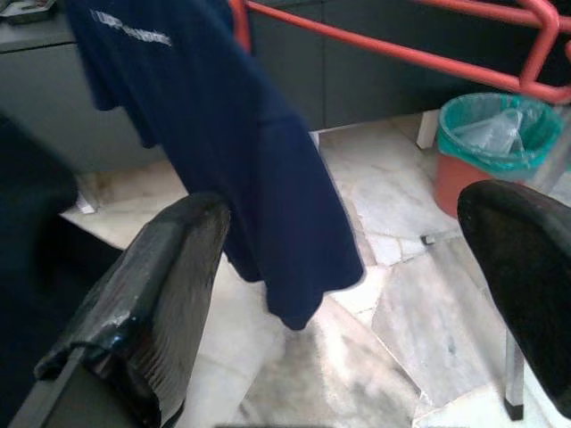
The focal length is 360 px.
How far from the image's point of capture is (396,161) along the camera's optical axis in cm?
111.5

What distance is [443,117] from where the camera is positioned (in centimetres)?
85.8

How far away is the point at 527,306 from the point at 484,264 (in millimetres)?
17

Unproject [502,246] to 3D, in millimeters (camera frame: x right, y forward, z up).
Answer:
(48, 81, -8)

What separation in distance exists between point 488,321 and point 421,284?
0.496 feet

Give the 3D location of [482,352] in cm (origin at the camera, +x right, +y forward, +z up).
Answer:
(39.6, 73.2, -28.8)

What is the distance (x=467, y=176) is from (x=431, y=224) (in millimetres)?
164

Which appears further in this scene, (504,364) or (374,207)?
(374,207)

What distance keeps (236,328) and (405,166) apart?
0.69 meters

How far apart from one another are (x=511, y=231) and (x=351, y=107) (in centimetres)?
90.3

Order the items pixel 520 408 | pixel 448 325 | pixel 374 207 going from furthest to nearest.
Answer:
pixel 374 207 > pixel 448 325 > pixel 520 408

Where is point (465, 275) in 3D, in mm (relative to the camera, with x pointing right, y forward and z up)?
(421, 852, -154)

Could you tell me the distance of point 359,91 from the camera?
896mm

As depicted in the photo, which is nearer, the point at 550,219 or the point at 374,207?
the point at 550,219

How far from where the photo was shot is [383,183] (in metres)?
1.06

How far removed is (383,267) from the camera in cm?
87.8

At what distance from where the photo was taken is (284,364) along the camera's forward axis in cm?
74.2

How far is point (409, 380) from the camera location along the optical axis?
27.85 inches

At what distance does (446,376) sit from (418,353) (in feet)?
0.21

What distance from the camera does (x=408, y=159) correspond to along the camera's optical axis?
3.677ft

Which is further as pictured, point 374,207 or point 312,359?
point 374,207

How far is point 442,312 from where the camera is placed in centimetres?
79.6

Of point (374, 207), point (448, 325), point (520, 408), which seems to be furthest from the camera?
point (374, 207)
